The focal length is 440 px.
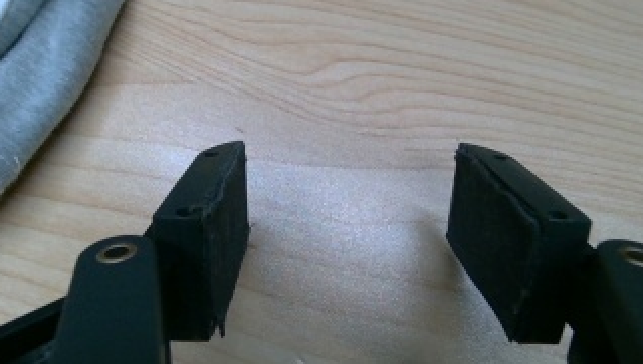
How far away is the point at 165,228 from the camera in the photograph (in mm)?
69

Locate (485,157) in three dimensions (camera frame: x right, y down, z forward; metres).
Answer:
(0.033, -0.005, 0.088)

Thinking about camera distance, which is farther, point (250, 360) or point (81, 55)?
point (81, 55)

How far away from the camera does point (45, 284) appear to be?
105 mm

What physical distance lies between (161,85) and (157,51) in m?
0.01

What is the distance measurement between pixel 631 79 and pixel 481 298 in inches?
3.59

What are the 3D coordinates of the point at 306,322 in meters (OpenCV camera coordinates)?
(-0.004, 0.033, 0.103)

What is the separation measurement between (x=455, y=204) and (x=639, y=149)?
0.06 meters

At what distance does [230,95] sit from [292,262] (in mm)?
55

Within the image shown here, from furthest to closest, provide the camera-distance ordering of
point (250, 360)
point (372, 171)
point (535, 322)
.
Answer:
point (372, 171)
point (250, 360)
point (535, 322)

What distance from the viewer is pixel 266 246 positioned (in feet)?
0.36

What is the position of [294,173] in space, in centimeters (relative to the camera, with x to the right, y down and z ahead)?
(-0.7, -0.2, 12.0)

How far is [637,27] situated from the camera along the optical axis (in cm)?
14.9

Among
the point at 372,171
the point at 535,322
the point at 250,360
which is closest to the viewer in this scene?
the point at 535,322

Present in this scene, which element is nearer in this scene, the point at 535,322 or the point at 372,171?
the point at 535,322

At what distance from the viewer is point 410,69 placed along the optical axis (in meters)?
0.14

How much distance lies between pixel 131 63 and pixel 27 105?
3.3 cm

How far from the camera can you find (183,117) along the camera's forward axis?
0.13m

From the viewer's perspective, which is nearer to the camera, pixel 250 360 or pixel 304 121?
pixel 250 360

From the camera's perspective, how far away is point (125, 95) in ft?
0.43

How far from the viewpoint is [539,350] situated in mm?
101

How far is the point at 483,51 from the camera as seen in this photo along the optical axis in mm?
142

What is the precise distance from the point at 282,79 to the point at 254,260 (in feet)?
0.19
